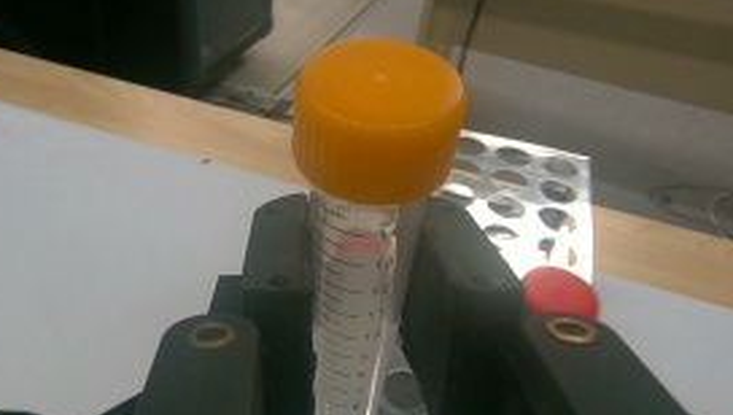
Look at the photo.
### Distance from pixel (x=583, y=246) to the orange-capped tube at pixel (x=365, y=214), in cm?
approx 22.1 cm

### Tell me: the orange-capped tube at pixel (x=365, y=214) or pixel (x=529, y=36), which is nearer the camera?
That would be the orange-capped tube at pixel (x=365, y=214).

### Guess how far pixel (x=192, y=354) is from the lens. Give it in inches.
Its depth is about 2.6 in.

